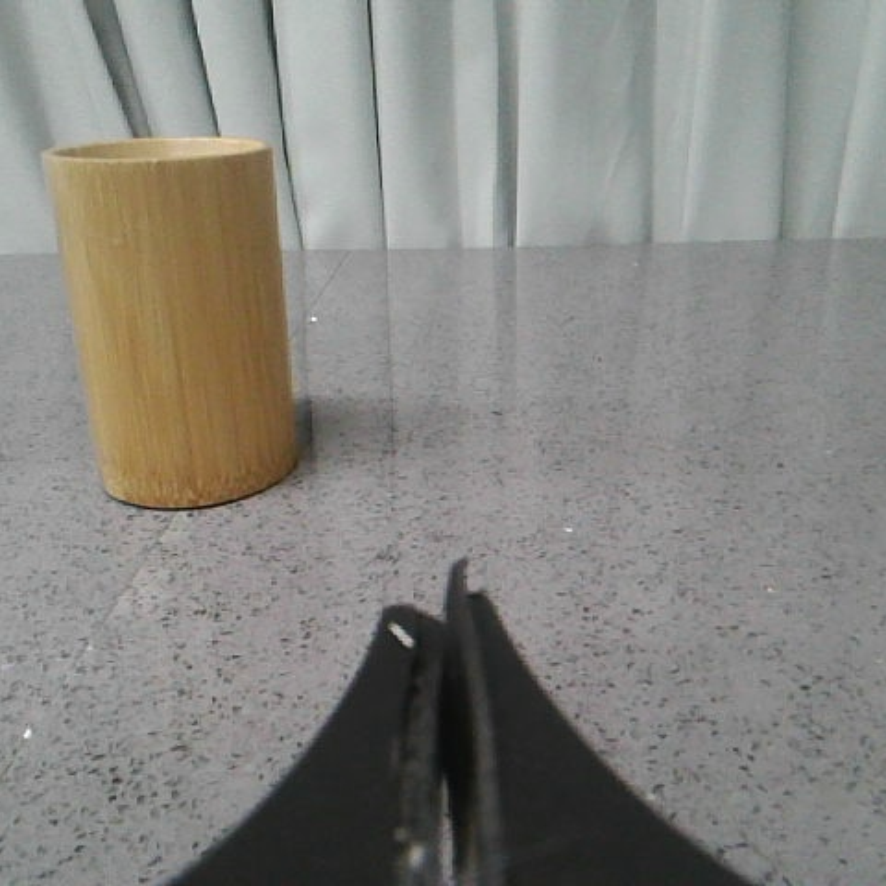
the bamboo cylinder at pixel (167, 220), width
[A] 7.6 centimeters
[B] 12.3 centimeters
A
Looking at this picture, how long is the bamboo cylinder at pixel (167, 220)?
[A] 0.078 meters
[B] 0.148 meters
B
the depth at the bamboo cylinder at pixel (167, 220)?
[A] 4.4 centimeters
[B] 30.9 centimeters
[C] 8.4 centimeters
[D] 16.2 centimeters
B
